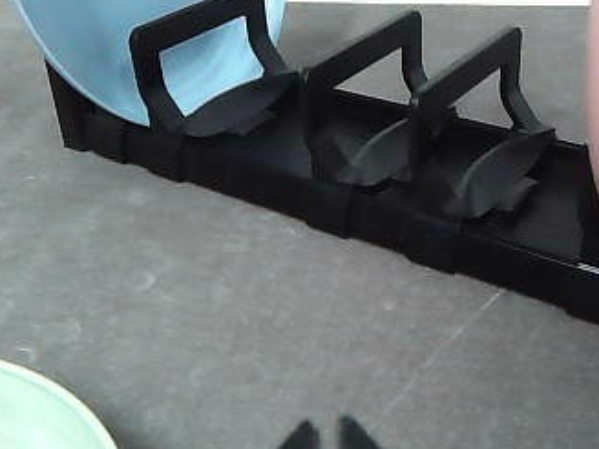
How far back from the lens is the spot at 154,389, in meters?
0.312 m

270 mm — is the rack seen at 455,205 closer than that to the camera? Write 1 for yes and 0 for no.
0

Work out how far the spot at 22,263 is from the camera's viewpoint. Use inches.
15.3 in

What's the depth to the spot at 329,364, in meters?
0.319 m

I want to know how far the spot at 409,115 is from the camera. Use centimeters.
35.0 cm

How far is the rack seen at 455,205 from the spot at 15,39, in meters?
0.446 m

